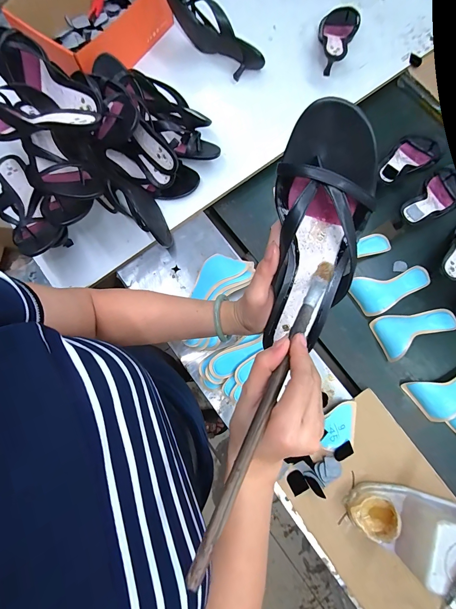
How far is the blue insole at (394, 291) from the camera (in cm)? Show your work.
Edges: (350, 296), (430, 281)
Actual span parallel to the image plane ~ 17.6 cm
Span in pixels = sqrt((430 - 350)**2 + (296 - 281)**2) = 81 px
Focal length ~ 290 px
Distance = focal length * actual span / span in pixels = 290 * 17.6 / 81 = 63.0 cm
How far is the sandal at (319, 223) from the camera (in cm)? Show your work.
Edges: (329, 97), (310, 350)
Actual span parallel to the image plane ~ 24.7 cm
Span in pixels = sqrt((329 - 310)**2 + (350 - 97)**2) = 254 px
Distance = focal length * actual span / span in pixels = 290 * 24.7 / 254 = 28.2 cm
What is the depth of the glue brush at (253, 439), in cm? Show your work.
Edges: (327, 263), (188, 590)
Actual span parallel to the image plane ~ 28.8 cm
Span in pixels = sqrt((327 - 188)**2 + (590 - 263)**2) = 355 px
Distance = focal length * actual span / span in pixels = 290 * 28.8 / 355 = 23.5 cm
